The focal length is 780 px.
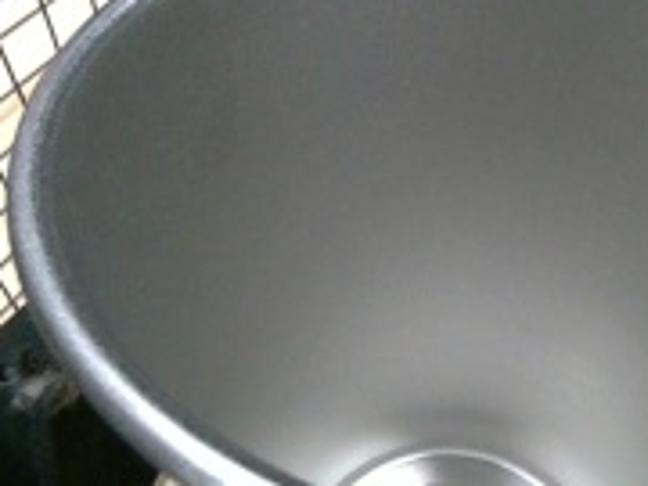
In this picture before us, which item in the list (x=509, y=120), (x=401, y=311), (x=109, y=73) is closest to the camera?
(x=109, y=73)

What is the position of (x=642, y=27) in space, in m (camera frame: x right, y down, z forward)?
(0.033, -0.023, 0.077)

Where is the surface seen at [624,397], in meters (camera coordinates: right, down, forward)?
(0.039, 0.020, 0.098)

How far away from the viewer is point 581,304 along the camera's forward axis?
0.326ft

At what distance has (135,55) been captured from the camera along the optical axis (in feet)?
0.233

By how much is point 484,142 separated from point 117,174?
0.044 meters

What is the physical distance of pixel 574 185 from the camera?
0.297 ft

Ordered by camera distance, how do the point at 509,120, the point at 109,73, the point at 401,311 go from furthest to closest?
the point at 401,311
the point at 509,120
the point at 109,73

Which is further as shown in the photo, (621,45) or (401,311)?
(401,311)

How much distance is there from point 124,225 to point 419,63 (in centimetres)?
3.7

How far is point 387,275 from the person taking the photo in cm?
10.7

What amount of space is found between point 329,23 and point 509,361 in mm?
60

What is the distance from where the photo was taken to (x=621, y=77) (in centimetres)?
8.1

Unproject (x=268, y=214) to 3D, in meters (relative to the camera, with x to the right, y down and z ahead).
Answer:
(-0.006, -0.003, 0.091)

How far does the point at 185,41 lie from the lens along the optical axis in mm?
75

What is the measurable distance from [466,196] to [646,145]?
2.4 cm

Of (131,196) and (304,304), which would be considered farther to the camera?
(304,304)

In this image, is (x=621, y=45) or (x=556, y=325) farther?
(x=556, y=325)

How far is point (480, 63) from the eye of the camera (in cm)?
8.7

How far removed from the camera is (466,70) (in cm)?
8.8

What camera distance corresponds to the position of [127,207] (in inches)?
2.87

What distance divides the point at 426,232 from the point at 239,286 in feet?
0.086
